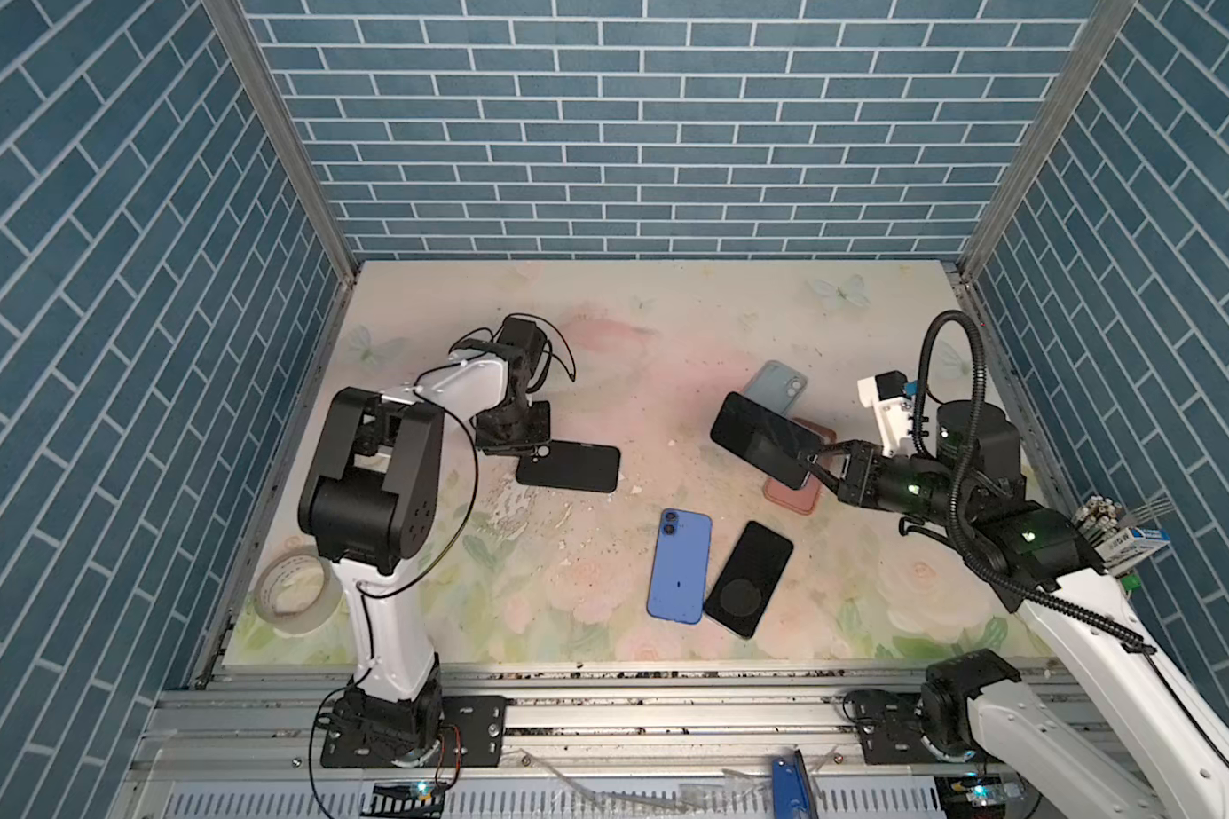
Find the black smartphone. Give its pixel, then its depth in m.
(753, 569), 0.868 m
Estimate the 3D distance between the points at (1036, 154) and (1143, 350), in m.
0.38
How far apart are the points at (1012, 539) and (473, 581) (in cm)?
64.2
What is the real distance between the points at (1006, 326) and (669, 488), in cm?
69.5
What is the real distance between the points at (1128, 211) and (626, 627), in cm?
86.4
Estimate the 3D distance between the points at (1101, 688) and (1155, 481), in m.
0.48
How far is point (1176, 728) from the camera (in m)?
0.44
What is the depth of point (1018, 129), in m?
1.05
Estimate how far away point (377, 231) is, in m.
1.22
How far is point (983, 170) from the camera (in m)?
1.12
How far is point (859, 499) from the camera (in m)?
0.65
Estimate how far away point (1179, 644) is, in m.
0.80
